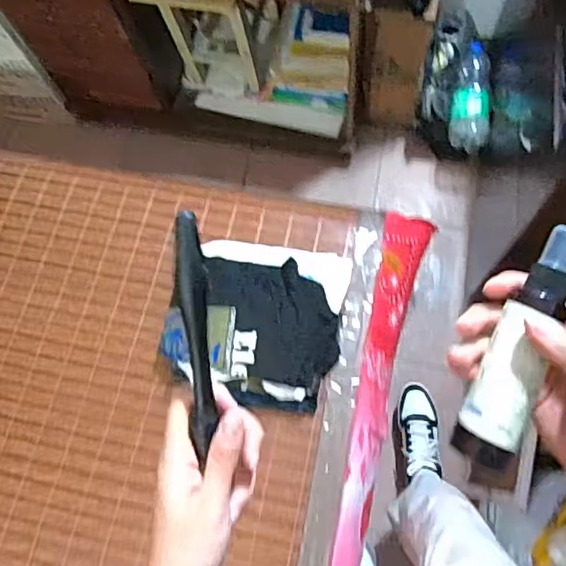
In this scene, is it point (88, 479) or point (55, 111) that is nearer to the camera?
point (88, 479)

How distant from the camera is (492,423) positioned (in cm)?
34.5

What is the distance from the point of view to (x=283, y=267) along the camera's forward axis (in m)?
1.033

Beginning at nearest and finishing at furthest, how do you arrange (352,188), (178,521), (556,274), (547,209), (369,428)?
(556,274) < (178,521) < (547,209) < (369,428) < (352,188)

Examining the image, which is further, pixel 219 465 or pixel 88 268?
pixel 88 268

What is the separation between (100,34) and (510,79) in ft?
3.076

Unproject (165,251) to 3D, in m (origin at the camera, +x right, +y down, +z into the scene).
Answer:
(-0.239, -0.076, 1.145)

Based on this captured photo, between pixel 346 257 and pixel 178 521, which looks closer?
pixel 178 521

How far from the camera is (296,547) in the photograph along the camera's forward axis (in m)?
0.981

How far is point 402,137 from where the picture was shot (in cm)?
152.8

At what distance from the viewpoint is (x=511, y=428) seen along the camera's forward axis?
0.341 m

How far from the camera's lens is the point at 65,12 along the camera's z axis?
1140 millimetres

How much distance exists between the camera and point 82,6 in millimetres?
1115

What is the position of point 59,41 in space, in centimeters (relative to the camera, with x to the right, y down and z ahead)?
(-53.0, -58.2, 126.7)

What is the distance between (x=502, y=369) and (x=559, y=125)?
0.624m

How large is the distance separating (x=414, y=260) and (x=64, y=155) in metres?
1.150

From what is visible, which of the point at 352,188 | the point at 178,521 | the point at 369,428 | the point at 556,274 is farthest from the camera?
the point at 352,188

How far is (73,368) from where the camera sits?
109.7 centimetres

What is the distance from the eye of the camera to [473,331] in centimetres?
35.1

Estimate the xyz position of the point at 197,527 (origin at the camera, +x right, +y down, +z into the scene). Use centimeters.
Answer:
(-5.3, 15.1, 38.1)

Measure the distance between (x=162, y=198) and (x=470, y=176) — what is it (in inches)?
34.39

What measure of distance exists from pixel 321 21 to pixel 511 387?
125.1cm

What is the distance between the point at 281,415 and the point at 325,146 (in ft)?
2.740
